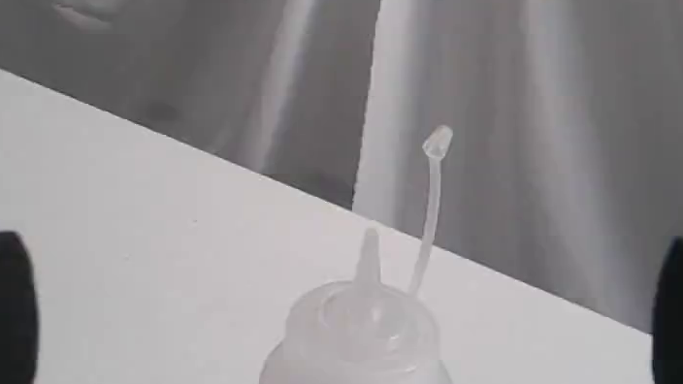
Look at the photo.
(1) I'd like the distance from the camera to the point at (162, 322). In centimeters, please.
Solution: ~57.8 cm.
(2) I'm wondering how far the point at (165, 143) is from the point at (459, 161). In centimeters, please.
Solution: ~30.8 cm.
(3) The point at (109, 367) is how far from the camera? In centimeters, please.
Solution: ~53.4 cm.
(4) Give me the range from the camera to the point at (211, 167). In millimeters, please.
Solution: ~776 mm.
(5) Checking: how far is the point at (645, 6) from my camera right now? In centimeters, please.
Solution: ~76.8 cm.
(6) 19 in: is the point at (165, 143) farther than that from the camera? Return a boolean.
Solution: True
